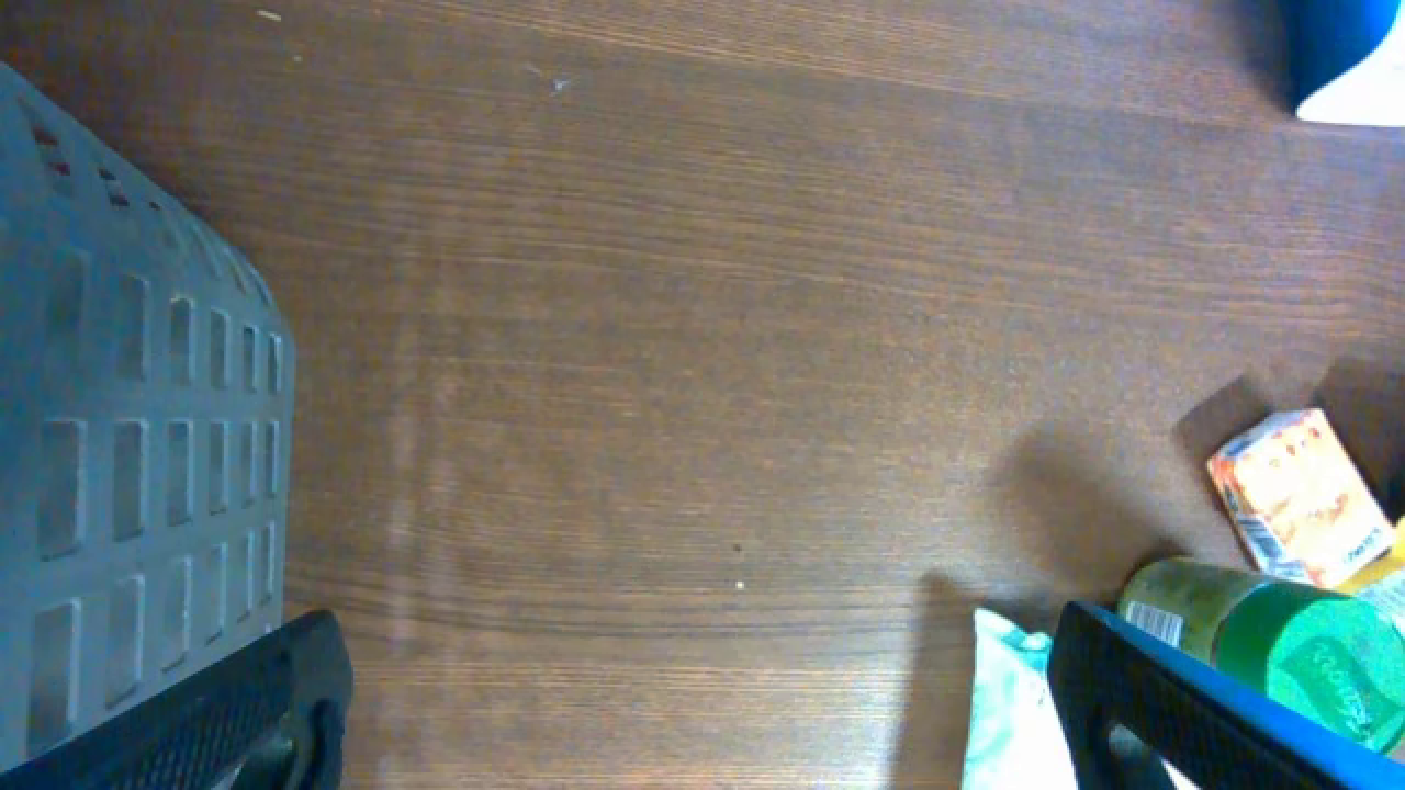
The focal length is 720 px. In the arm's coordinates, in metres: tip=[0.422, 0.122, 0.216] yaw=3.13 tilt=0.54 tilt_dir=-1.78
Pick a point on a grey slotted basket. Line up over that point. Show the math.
Grey slotted basket: pixel (143, 330)
Spot straight below the gripper: (642, 507)
Error right in the picture ≈ -0.133 m
Error up in the picture ≈ 0.055 m
Picture right, in the arm's axes = (cos(yaw), sin(yaw)) = (cos(3.13), sin(3.13)) = (-1.000, 0.012)
Picture up, in the arm's axes = (-sin(yaw), cos(yaw)) = (-0.012, -1.000)
Move = error right × picture right + error up × picture up = -0.133 × (-1.000, 0.012) + 0.055 × (-0.012, -1.000) = (0.132, -0.057) m
Target = tip + move = (0.422, 0.122) + (0.132, -0.057) = (0.554, 0.065) m
Length of the move = √(0.132² + (-0.057)²) = 0.144 m
Lined up already (within 0.02 m)? 0.144 ≥ 0.02, so no
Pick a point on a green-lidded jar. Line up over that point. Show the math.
Green-lidded jar: pixel (1300, 639)
Spot straight below the gripper: (642, 507)
Error right in the picture ≈ 0.248 m
Error up in the picture ≈ -0.043 m
Picture right, in the arm's axes = (cos(yaw), sin(yaw)) = (cos(3.13), sin(3.13)) = (-1.000, 0.012)
Picture up, in the arm's axes = (-sin(yaw), cos(yaw)) = (-0.012, -1.000)
Move = error right × picture right + error up × picture up = 0.248 × (-1.000, 0.012) + (-0.043) × (-0.012, -1.000) = (-0.247, 0.046) m
Target = tip + move = (0.422, 0.122) + (-0.247, 0.046) = (0.175, 0.168) m
Length of the move = √((-0.247)² + 0.046²) = 0.251 m
Lined up already (within 0.02 m)? 0.251 ≥ 0.02, so no
